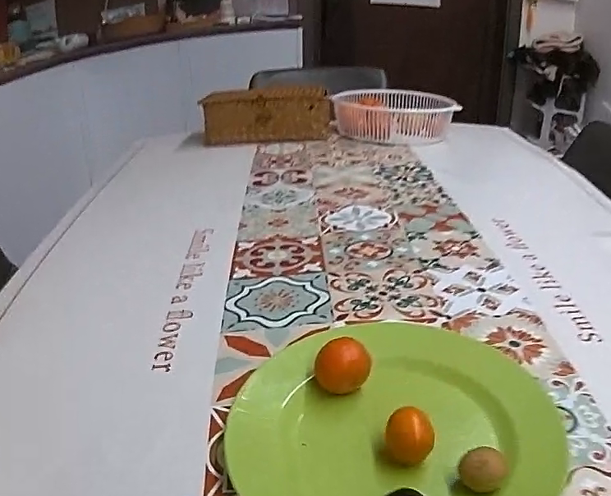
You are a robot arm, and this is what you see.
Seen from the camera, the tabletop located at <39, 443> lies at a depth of 326 millimeters.
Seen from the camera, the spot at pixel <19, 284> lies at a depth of 562 millimeters.
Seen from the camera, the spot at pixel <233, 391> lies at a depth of 368 millimeters.
